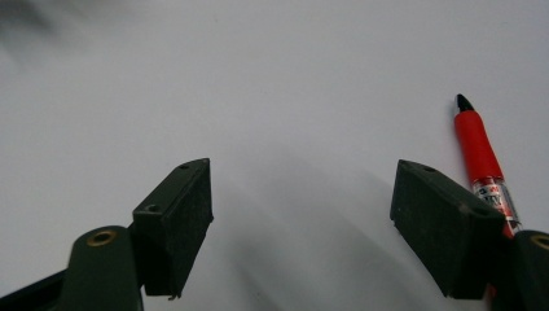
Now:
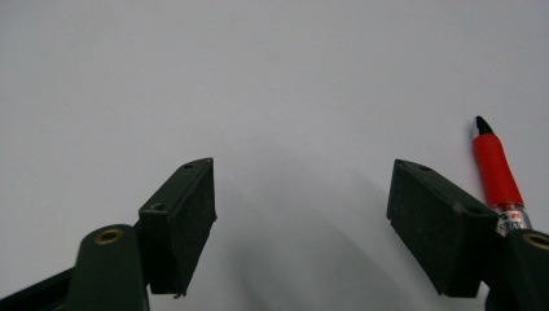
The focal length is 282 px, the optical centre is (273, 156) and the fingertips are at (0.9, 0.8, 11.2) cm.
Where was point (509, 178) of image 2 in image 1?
[489, 153]
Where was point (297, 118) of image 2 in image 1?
[283, 112]
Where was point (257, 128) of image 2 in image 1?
[244, 125]
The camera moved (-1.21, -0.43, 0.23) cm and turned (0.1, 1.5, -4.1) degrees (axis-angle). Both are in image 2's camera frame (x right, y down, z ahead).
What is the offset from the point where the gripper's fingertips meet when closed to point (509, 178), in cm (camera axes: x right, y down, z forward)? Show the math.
In image 1: (489, 153)
Lens distortion: small
Corrected for the turn = (489, 153) rotated by (-0.1, -1.5, 4.1) degrees = (477, 168)
Disparity in x = 477 - 509 = -32 px
Pixels from centre = 477 - 273 = 204 px
Depth = (focal length * move right - pixels from centre * move ahead) / disparity = (282 * (-1.21) - 204 * 0.23) / (-32) = (-341.22 - 46.92) / (-32) = -388.14 / (-32) = 12.1 cm
Right of the camera ~ 10.3 cm
Down from the camera ~ 1.0 cm
From the fingertips = (right, down, depth) - fingertips = (10.3, 1.0, 12.1) - (0.9, 0.8, 11.2) = (9.4, 0.2, 0.9) cm
Between the fingers? no
